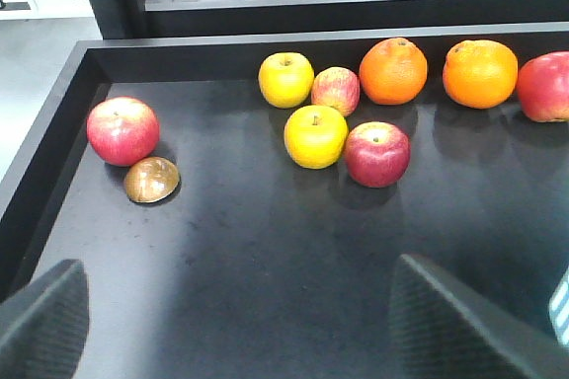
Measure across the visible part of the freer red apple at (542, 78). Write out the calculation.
Real size ≈ 8.5 cm
Opposite edges: (542, 55), (542, 121)
Size in the image = 121 - 55 = 66 px
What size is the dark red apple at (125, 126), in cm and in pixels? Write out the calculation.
Real size ≈ 9.0 cm
Opposite edges: (94, 148), (152, 109)
Size in the image = sqrt((152 - 94)^2 + (148 - 109)^2) = 70 px
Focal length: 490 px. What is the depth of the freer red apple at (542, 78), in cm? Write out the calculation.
Depth = focal length * real size / size in the image = 490 * 8.5 / 66 = 63.1 cm
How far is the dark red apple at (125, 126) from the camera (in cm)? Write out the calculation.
Depth = focal length * real size / size in the image = 490 * 9.0 / 70 = 63.0 cm
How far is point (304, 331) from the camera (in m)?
0.490
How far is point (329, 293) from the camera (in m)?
0.516
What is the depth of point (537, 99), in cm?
62.8
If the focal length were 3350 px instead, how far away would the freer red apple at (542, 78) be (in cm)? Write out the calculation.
Depth = focal length * real size / size in the image = 3350 * 8.5 / 66 = 431.4 cm
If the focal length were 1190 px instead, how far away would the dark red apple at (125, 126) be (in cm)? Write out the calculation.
Depth = focal length * real size / size in the image = 1190 * 9.0 / 70 = 153.0 cm
